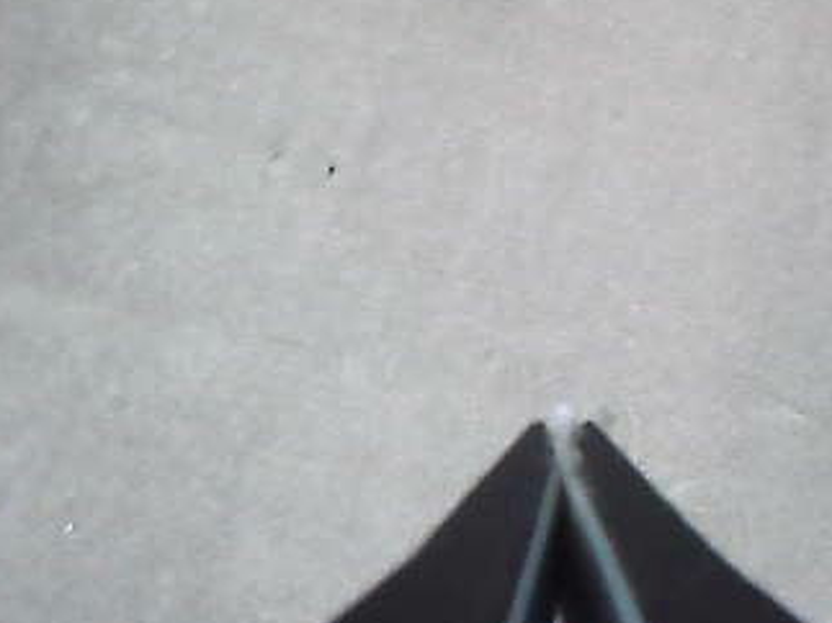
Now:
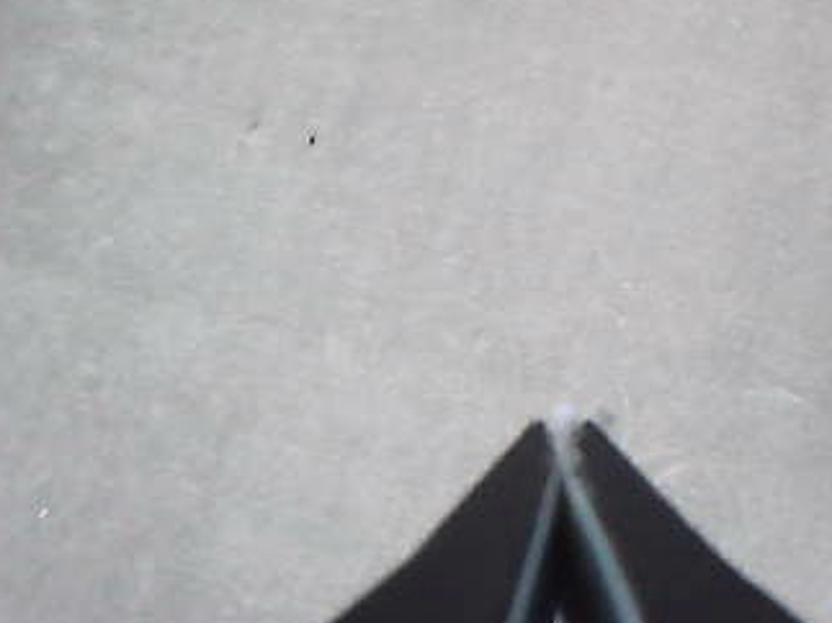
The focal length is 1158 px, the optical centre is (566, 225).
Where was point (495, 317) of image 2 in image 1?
[507, 339]
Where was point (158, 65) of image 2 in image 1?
[185, 99]
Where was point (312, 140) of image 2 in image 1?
[332, 169]
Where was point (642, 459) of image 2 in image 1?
[650, 477]
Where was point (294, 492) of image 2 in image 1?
[311, 509]
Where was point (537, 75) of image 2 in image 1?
[548, 107]
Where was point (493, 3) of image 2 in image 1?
[506, 39]
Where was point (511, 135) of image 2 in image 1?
[522, 163]
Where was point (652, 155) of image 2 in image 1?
[660, 183]
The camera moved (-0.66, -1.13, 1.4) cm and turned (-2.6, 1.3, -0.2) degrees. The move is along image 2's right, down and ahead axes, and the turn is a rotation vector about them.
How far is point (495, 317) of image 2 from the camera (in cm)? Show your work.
Same point in image 1: (507, 339)
Lens distortion: small
With the camera's turn undone = (507, 339) rotated by (2.6, -1.3, 0.2) degrees = (481, 286)
Parallax in y = 286 − 317 = -31 px
Pixels from centre = 286 − 225 = 61 px
Depth = (focal length × move down − pixels from centre × move ahead) ÷ parallax = (1158 × (-1.13) − 61 × 1.4) ÷ (-31) = (-1308.54 − 85.4) ÷ (-31) = -1393.94 ÷ (-31) = 45.0 cm
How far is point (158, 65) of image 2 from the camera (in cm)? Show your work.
Same point in image 1: (185, 99)
Lens distortion: small
With the camera's turn undone = (185, 99) rotated by (2.6, -1.3, 0.2) degrees = (154, 43)
Parallax in y = 43 − 65 = -22 px
Pixels from centre = 43 − 225 = -182 px
Depth = (focal length × move down − pixels from centre × move ahead) ÷ parallax = (1158 × (-1.13) − (-182) × 1.4) ÷ (-22) = (-1308.54 − (-254.8)) ÷ (-22) = -1053.74 ÷ (-22) = 47.9 cm
